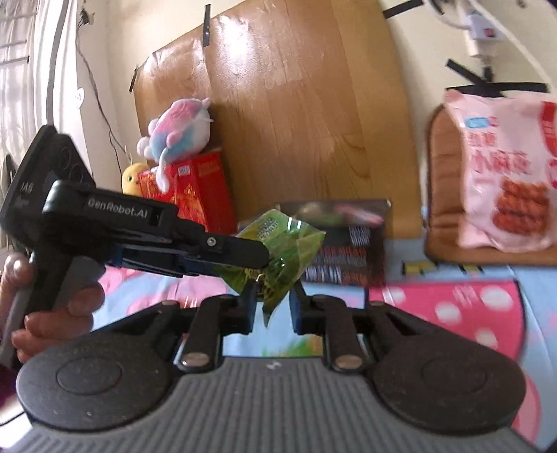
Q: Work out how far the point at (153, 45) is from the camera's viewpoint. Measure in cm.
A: 58.2 centimeters
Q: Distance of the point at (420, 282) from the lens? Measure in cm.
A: 27.8 centimeters
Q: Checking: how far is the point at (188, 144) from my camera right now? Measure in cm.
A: 51.1 centimeters
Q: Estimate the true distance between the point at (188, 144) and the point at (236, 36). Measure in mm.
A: 269 millimeters
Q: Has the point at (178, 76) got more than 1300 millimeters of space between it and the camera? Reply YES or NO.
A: NO
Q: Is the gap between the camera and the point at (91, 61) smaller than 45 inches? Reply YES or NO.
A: YES
